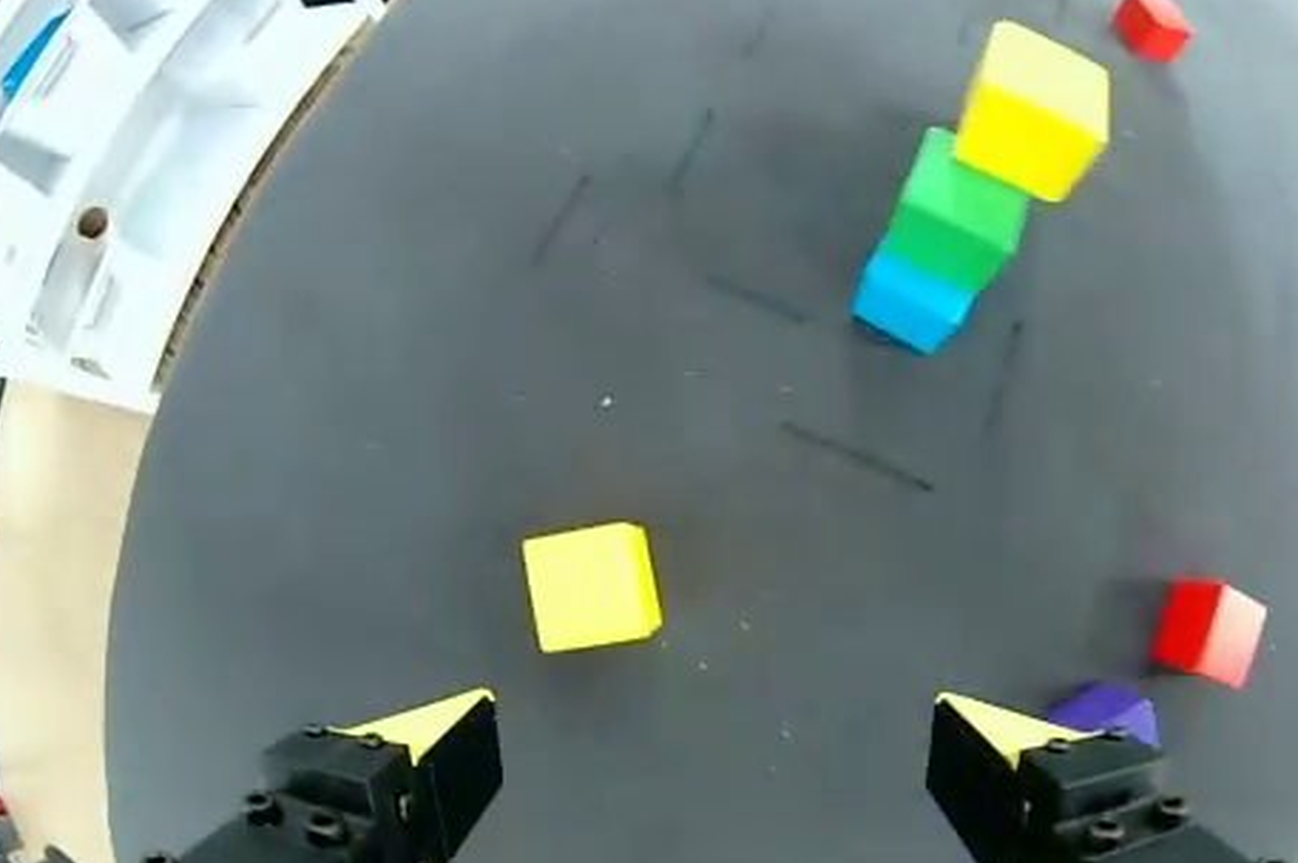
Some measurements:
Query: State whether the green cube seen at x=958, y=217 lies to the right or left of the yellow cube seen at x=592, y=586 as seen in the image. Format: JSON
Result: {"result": "right"}
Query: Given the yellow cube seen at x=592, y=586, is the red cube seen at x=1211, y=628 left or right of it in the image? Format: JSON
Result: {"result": "right"}
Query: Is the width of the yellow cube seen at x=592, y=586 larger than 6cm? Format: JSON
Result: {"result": false}
